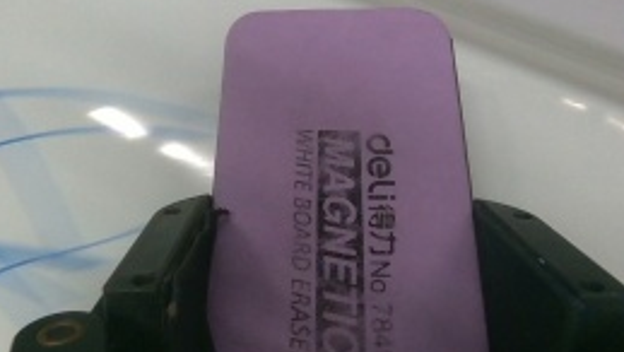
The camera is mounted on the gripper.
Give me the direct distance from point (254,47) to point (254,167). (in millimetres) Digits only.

25

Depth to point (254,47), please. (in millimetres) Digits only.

101

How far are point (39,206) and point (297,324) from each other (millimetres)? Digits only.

81

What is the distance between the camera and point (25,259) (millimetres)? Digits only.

120

